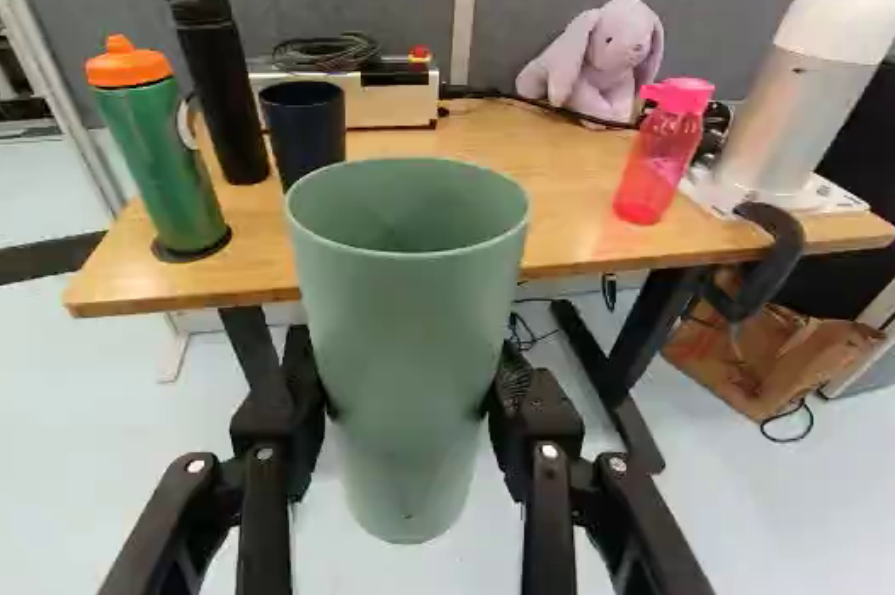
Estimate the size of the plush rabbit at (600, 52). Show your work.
Actual size ≈ 20.1 cm
Edges: (556, 40), (657, 69)
Size in the image = sqrt((657 - 556)^2 + (69 - 40)^2) = 105 px
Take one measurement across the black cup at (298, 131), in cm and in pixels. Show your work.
Actual size ≈ 7.6 cm
Edges: (271, 139), (344, 120)
Size in the image = sqrt((344 - 271)^2 + (139 - 120)^2) = 75 px
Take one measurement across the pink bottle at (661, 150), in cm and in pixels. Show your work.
Actual size ≈ 17.3 cm
Edges: (643, 223), (679, 78)
Size in the image = sqrt((679 - 643)^2 + (223 - 78)^2) = 149 px
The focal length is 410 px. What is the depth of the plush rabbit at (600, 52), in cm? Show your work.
Depth = focal length * actual size / size in the image = 410 * 20.1 / 105 = 78.5 cm
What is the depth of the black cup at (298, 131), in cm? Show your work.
Depth = focal length * actual size / size in the image = 410 * 7.6 / 75 = 41.5 cm
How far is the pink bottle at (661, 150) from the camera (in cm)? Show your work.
Depth = focal length * actual size / size in the image = 410 * 17.3 / 149 = 47.6 cm
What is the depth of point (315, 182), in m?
0.137
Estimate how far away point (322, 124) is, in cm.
40.6
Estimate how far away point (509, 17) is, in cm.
87.6
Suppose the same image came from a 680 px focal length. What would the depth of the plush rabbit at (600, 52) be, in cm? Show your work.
Depth = focal length * actual size / size in the image = 680 * 20.1 / 105 = 130.2 cm
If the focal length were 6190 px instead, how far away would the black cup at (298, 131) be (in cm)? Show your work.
Depth = focal length * actual size / size in the image = 6190 * 7.6 / 75 = 627.3 cm
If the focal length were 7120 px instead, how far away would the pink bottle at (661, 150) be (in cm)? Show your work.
Depth = focal length * actual size / size in the image = 7120 * 17.3 / 149 = 826.7 cm
